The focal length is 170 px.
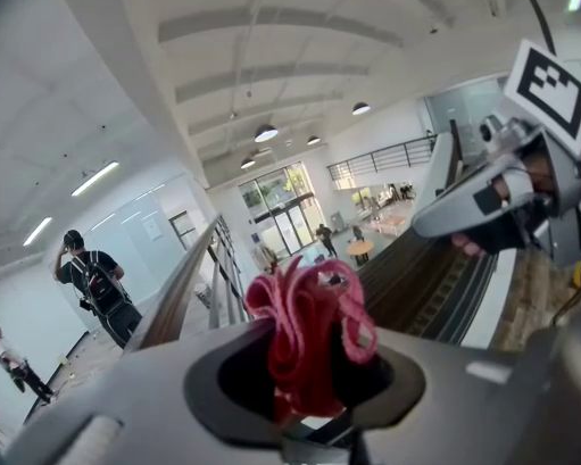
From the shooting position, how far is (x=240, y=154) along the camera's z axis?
6638mm

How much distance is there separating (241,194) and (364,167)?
5356 mm

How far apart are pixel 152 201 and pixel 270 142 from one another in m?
4.705

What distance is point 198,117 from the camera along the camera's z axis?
3533mm

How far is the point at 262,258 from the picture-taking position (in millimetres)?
7534

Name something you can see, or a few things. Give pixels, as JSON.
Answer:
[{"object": "cloth", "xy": [306, 333]}]

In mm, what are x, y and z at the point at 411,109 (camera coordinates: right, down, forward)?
(3638, -3780, 3846)

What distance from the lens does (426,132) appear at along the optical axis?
3885 mm

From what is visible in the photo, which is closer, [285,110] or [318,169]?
[285,110]

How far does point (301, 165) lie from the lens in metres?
8.182

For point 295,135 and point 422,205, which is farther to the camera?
point 295,135

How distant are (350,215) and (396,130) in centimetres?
516.1

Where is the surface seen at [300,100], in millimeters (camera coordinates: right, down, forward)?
(295, -4231, 4670)

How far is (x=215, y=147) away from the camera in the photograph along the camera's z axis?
555.0 cm

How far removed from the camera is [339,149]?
7154 millimetres

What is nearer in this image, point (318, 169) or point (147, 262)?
point (147, 262)

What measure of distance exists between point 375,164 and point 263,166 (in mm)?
4602

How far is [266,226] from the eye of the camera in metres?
7.943
